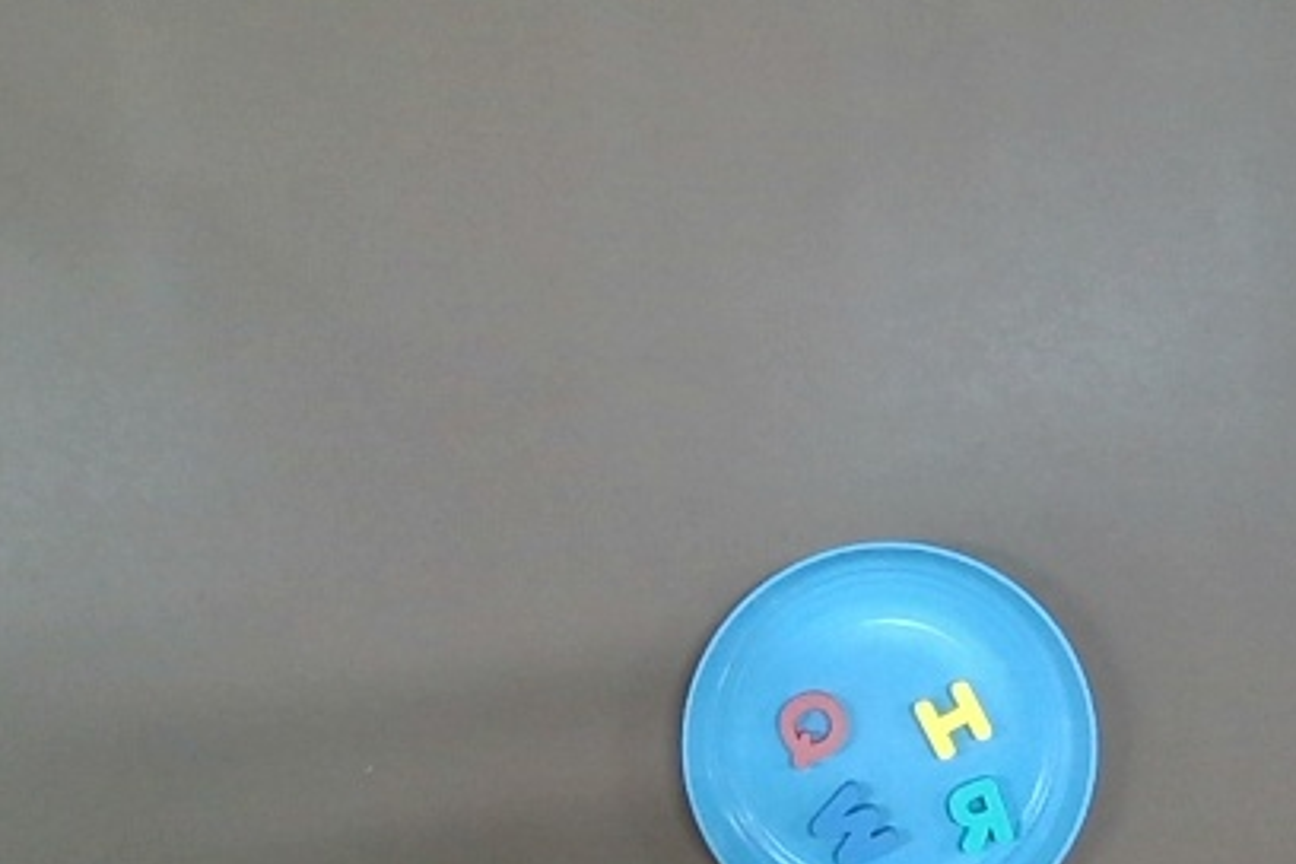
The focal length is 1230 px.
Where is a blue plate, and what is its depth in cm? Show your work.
Location: (887, 744)
Edges: (684, 746), (1094, 746)
Apparent size = 1094 - 684 = 410 px
Physical size ≈ 19.5 cm
Distance from the camera = focal length · physical size / apparent size = 1230 · 19.5 / 410 = 58.5 cm
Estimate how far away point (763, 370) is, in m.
0.596
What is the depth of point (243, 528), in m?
0.615
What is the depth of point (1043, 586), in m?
0.596
